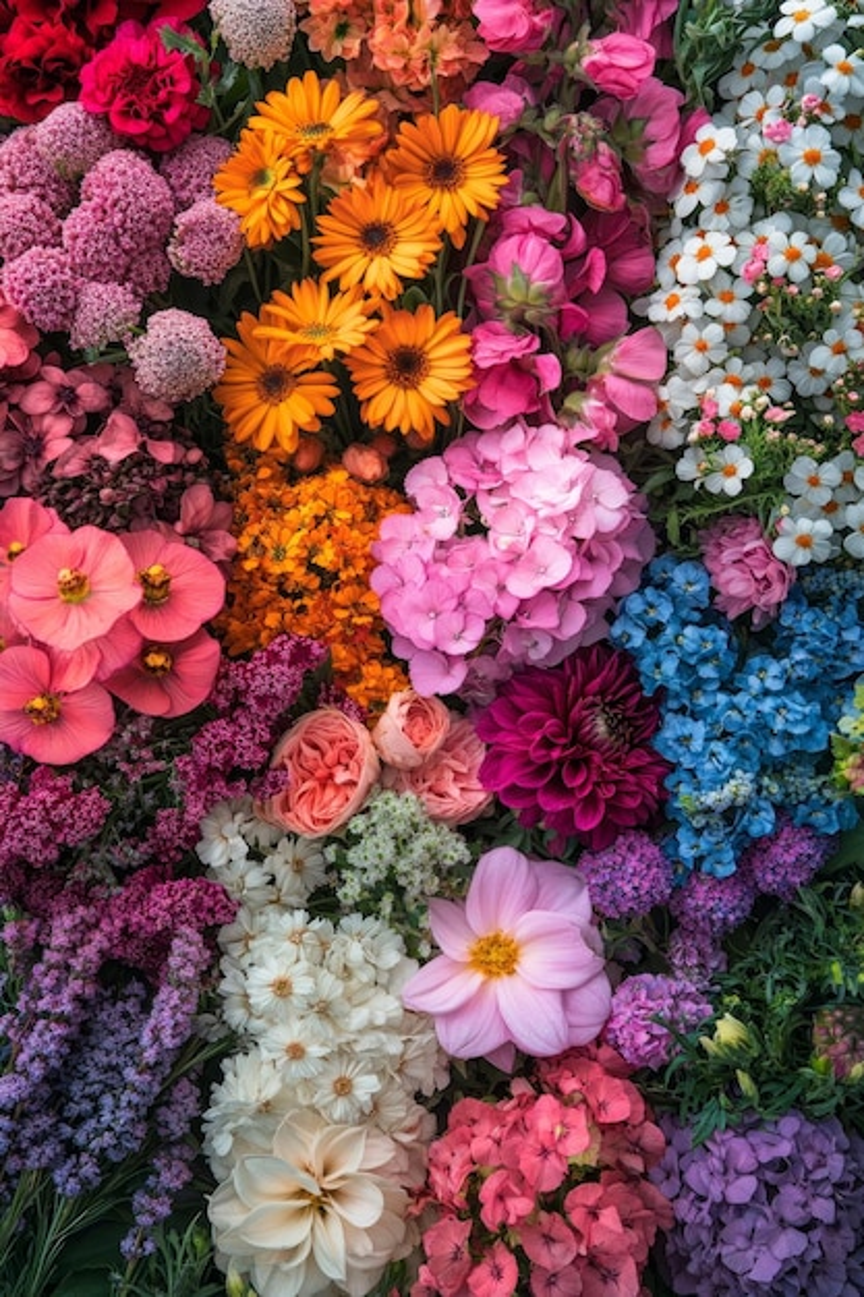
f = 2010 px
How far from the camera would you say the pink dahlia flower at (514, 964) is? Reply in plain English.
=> Relative to the camera, the pink dahlia flower at (514, 964) sits at a depth of 104.3 centimeters.
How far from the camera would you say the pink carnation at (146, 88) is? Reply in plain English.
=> Relative to the camera, the pink carnation at (146, 88) sits at a depth of 102.6 centimeters.
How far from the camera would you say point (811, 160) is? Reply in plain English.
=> Relative to the camera, point (811, 160) sits at a depth of 99.1 centimeters.
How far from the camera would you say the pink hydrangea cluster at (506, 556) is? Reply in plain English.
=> Relative to the camera, the pink hydrangea cluster at (506, 556) sits at a depth of 103.9 centimeters.
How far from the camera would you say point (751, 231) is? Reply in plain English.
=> Relative to the camera, point (751, 231) sits at a depth of 102.3 centimeters.
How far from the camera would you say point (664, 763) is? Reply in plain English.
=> Relative to the camera, point (664, 763) sits at a depth of 104.9 centimeters.
